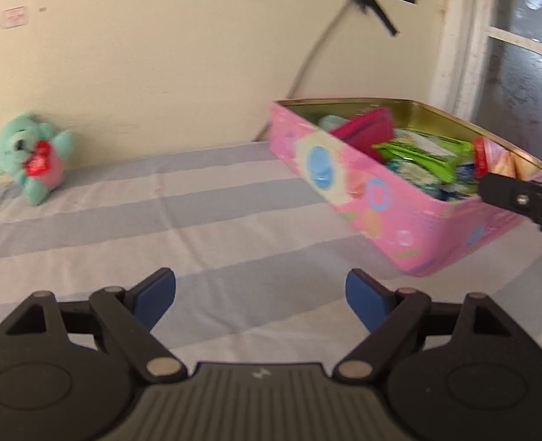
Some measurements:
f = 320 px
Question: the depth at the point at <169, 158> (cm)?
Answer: Approximately 40.0 centimeters.

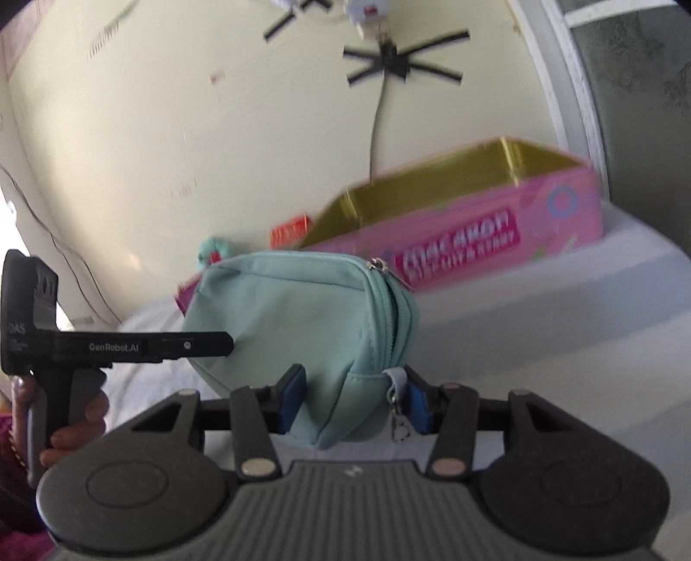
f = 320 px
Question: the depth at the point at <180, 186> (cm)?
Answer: Approximately 60.2 centimeters.

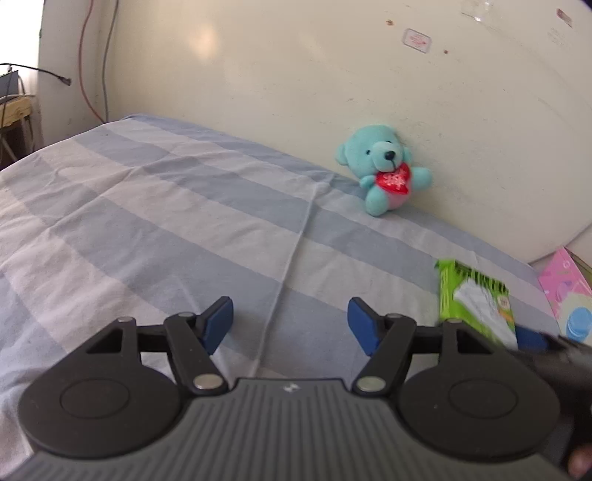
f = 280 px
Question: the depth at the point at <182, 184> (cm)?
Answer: Approximately 25.3 centimeters.

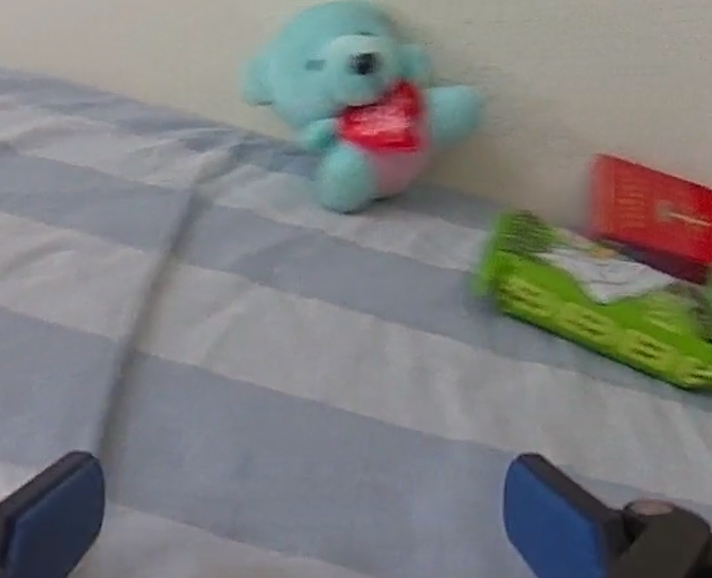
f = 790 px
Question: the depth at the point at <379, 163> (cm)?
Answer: Approximately 36.6 centimeters.

